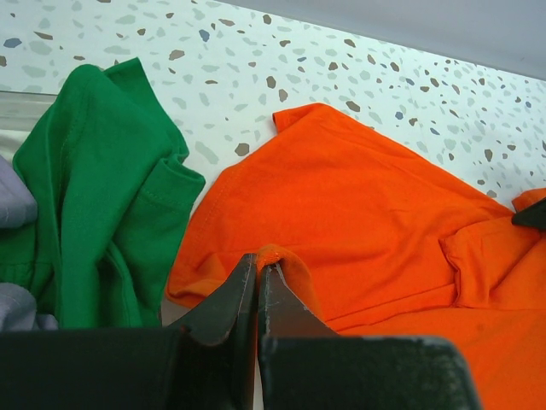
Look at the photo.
Point (209, 268) has a depth from the camera of twenty-eight centimetres.
Given point (270, 202) and point (331, 43), the farther one from the lens is point (331, 43).
The scene depth at point (368, 70) is forty-eight centimetres.
The Euclidean distance from point (270, 202) to point (209, 268) measures nine centimetres.
From the look of it, point (144, 84) is twenty-four centimetres from the camera.
From point (368, 70) to point (519, 146) it is twenty-seven centimetres.
